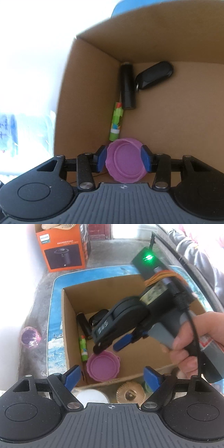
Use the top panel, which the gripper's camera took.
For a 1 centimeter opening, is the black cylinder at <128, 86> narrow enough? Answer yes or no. No
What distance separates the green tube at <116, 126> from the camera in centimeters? 20.5 centimeters
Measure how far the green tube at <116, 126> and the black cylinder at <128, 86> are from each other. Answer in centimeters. 6.5 centimeters
